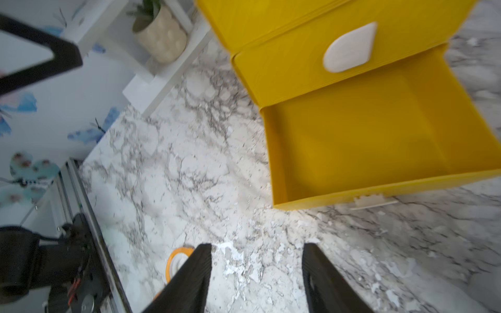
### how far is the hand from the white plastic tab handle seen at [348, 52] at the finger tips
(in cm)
around 16.2 centimetres

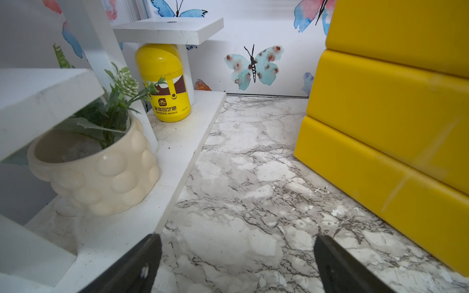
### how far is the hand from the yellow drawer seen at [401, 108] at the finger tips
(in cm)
around 16.9 centimetres

